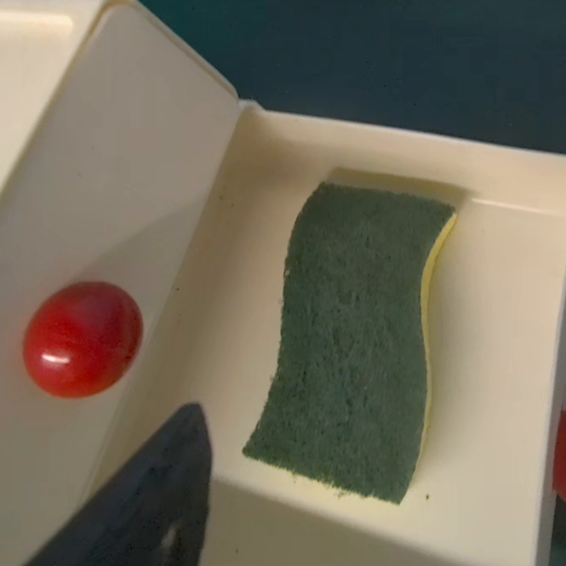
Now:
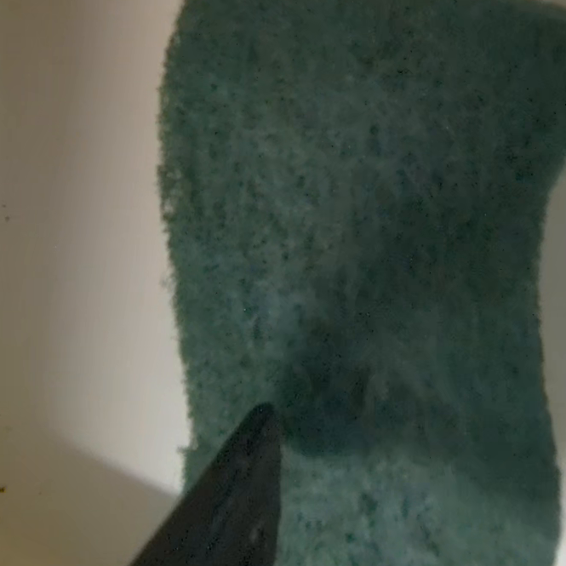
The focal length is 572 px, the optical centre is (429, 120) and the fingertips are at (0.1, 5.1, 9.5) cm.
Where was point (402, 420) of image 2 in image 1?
[369, 365]
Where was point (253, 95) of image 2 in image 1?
[326, 230]
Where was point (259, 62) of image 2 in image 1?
[331, 219]
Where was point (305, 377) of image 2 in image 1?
[330, 340]
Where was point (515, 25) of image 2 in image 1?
[415, 204]
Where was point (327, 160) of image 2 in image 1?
[350, 251]
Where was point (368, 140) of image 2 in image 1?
[365, 242]
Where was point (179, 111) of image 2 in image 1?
[298, 237]
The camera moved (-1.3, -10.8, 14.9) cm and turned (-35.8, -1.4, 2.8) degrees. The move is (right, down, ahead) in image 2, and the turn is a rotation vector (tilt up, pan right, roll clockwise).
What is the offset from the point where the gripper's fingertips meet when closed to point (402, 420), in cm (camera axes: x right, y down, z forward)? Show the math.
Same point in image 1: (369, 365)
Lens distortion: small
Without the rotation = (369, 365) rotated by (35.8, 1.4, -2.8) degrees = (389, -6)
Parallax in y = -6 - 420 = -426 px
Pixels from centre = -6 - 120 = -126 px
Depth = (focal length × move down - pixels from centre × move ahead) / parallax = (572 × (-10.8) - (-126) × 14.9) / (-426) = (-6177.6 - (-1877.4)) / (-426) = -4300.2 / (-426) = 10.1 cm
Right of the camera ≈ -0.5 cm
Down from the camera ≈ 5.0 cm
Offset = (right, down, depth) - fingertips = (-0.5, 5.0, 10.1) - (0.1, 5.1, 9.5) = (-0.6, -0.1, 0.6) cm
Would closing now pinch that exact spot? maybe
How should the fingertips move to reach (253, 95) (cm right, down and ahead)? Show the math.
Same point in image 1: (326, 230)
Lens distortion: small, but non-square pixels can throw off triangulation
Depth by eye ≈ 9.7 cm
Right of the camera = (x - centre x) × depth / focal length = (253 - 429) × 9.7 / 572 = -3.0 cm
Down from the camera = (y - centre y) × depth / focal length = (95 - 120) × 9.7 / 572 = -0.4 cm
Offset = (right, down, depth) - fingertips = (-3.0, -0.4, 9.7) - (0.1, 5.1, 9.5) = (-3.1, -5.5, 0.2) cm
Would closing now pinch that exact spot? no
